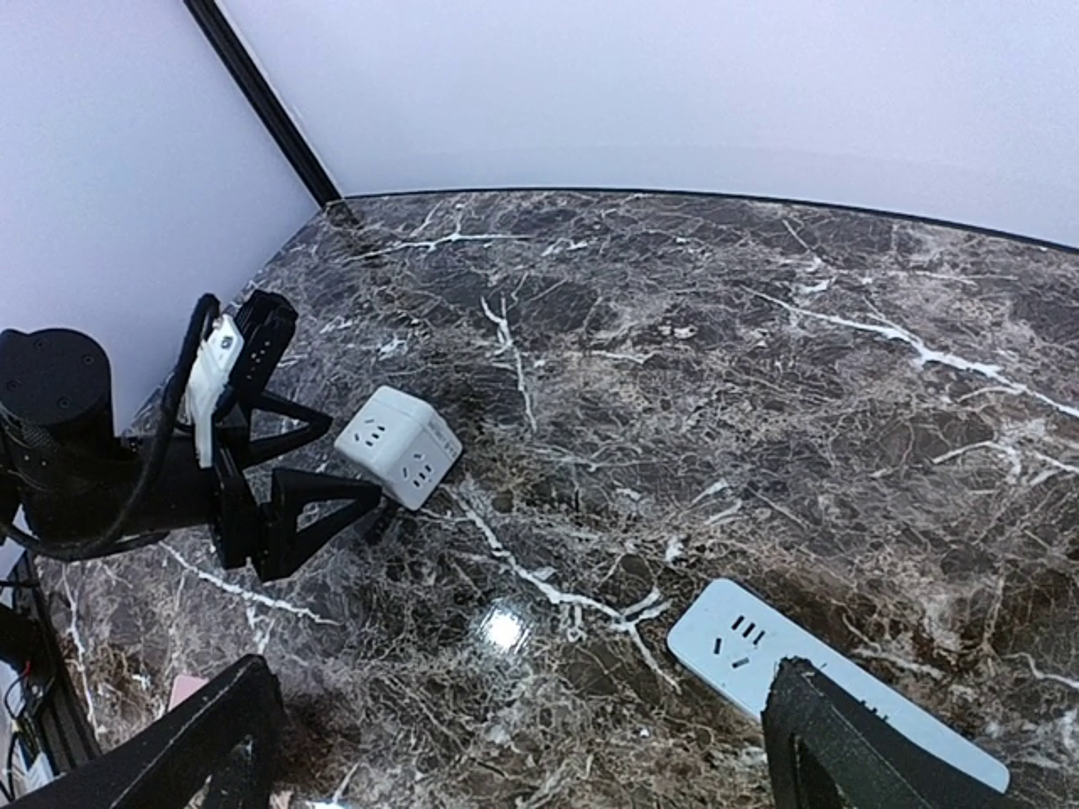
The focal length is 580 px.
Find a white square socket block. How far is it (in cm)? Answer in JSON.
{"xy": [398, 439], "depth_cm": 35.6}
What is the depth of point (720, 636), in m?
0.24
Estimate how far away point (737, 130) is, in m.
0.44
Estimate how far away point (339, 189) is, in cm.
87.1
